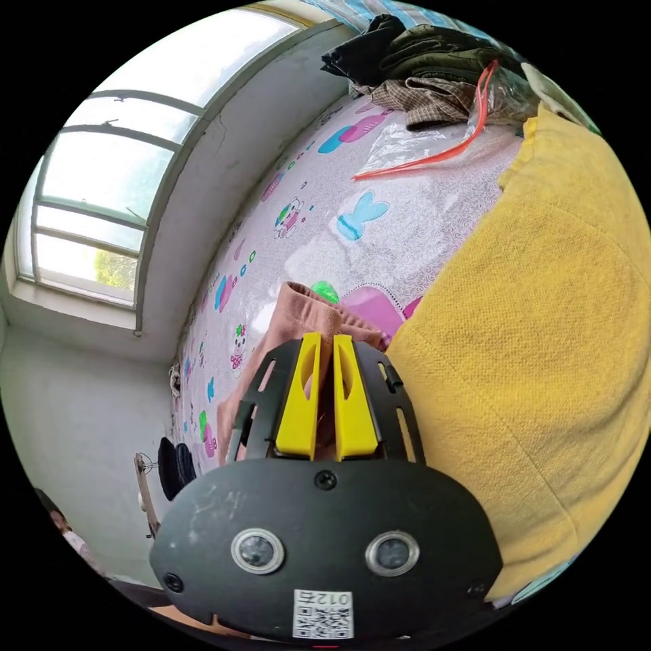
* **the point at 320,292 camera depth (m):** 0.27
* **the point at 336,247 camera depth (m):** 0.26
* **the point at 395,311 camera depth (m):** 0.19
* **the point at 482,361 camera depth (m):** 0.08
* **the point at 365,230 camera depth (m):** 0.23
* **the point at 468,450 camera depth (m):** 0.07
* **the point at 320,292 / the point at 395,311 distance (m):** 0.12
